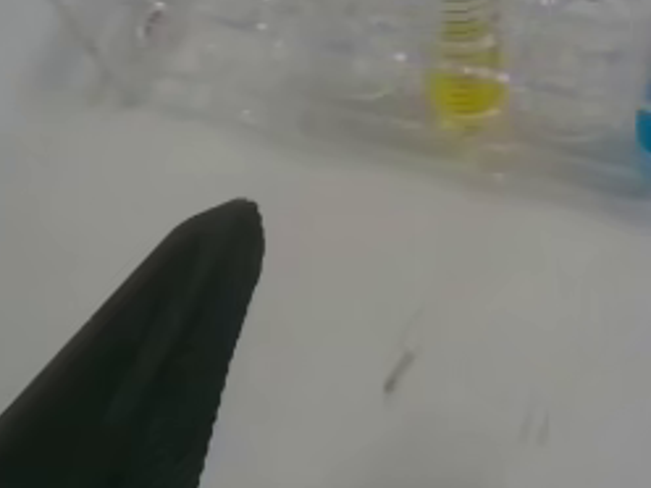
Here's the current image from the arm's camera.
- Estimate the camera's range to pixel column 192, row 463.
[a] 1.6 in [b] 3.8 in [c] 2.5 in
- [b]
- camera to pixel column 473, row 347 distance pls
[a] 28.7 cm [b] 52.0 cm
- [a]
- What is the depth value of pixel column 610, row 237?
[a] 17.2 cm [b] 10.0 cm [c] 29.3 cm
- [c]
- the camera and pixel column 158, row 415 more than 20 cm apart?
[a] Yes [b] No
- [b]
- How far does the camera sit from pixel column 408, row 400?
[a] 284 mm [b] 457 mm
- [a]
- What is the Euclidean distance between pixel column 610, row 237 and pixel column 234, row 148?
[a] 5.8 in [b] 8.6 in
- [a]
